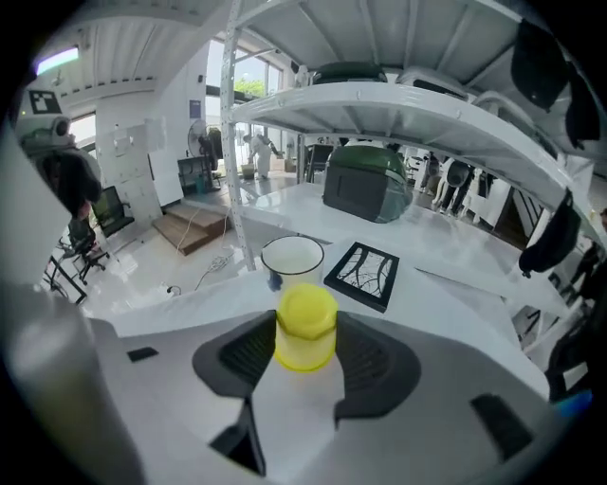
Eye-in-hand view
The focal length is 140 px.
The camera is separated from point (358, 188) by 46 cm.
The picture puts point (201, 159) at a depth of 260 cm.
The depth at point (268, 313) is 10 cm.
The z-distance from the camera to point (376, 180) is 40 cm.
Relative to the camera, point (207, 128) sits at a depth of 240 cm.
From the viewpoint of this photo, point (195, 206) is 200 cm away.
